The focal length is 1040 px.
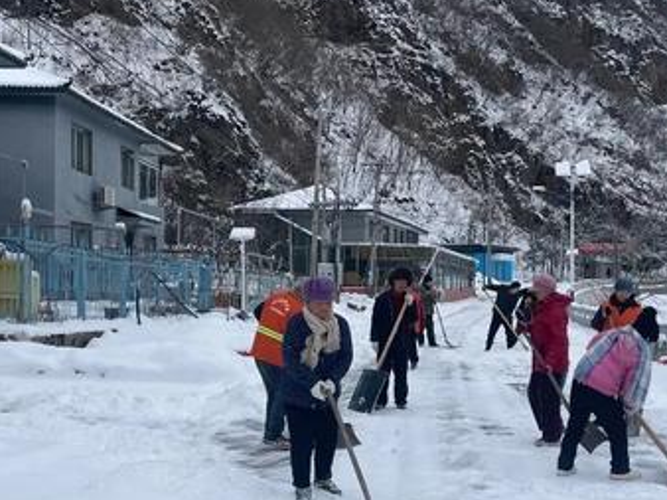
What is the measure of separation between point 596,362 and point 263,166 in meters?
56.6

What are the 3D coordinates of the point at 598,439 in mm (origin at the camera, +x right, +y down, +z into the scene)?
(2345, 1671, 8926)

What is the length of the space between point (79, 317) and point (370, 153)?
201 feet

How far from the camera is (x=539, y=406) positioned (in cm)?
974

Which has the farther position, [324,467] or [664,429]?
[664,429]

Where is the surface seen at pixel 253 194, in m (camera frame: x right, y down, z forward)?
(-4.65, -3.19, 61.68)

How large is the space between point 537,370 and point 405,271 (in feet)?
8.74

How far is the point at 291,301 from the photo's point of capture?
29.9 feet

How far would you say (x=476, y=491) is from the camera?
7505mm

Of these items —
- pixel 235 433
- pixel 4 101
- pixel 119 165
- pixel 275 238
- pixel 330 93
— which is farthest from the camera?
pixel 330 93

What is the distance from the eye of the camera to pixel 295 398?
23.6 feet

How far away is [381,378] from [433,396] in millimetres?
1857

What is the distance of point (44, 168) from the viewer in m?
29.8

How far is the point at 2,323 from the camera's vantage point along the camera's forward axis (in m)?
15.2

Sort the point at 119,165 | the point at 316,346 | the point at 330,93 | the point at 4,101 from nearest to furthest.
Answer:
1. the point at 316,346
2. the point at 4,101
3. the point at 119,165
4. the point at 330,93

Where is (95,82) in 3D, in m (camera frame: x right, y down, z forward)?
(-12.58, -8.84, 56.99)

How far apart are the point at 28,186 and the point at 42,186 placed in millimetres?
492

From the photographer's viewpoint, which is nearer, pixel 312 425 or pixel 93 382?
pixel 312 425

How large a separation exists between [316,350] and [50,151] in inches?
951

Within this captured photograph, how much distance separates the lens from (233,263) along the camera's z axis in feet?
95.3

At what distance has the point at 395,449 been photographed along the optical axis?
9.31 m

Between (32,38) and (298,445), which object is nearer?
(298,445)

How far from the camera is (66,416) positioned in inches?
423
